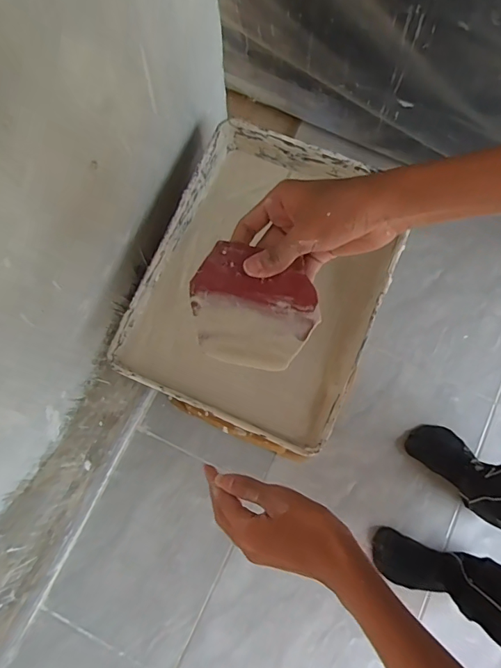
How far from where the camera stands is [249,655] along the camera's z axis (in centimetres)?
87.6

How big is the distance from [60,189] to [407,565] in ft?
2.971

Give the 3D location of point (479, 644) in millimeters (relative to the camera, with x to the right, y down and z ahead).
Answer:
(454, 617, 892)

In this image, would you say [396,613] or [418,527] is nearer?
[396,613]

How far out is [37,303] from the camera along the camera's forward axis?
0.448 meters

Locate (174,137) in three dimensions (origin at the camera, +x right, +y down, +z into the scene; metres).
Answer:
(-0.096, -0.247, 0.564)

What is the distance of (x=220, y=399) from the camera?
530mm

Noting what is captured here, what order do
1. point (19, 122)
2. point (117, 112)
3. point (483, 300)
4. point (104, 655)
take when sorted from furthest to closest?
point (483, 300) > point (104, 655) > point (117, 112) > point (19, 122)

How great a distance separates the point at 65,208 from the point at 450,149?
862 mm

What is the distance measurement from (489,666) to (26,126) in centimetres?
116.0

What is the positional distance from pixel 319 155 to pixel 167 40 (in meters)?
0.216

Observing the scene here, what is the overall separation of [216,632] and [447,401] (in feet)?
2.204

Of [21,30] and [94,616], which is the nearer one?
[21,30]

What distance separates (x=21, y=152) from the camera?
0.337 m

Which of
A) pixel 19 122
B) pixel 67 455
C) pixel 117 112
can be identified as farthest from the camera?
pixel 67 455

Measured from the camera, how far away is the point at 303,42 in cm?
86.0

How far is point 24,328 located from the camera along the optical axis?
0.448 meters

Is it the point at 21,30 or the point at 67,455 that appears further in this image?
the point at 67,455

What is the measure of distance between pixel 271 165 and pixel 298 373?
0.968ft

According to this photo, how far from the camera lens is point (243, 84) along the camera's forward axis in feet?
3.698

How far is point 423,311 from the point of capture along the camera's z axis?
1055 mm

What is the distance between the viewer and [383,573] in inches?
35.46

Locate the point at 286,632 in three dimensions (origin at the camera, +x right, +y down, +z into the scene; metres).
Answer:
(0.072, 0.599, 0.902)
